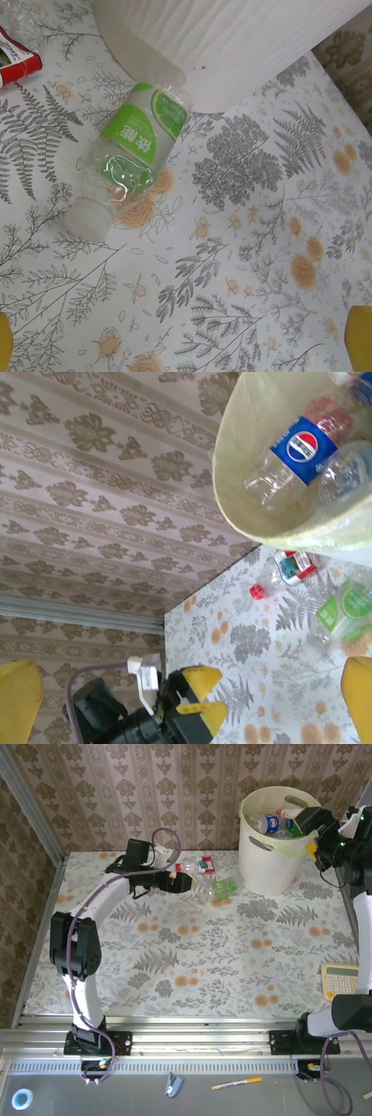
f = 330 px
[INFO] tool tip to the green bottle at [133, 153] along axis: 17.7 cm
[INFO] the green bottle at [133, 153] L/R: left
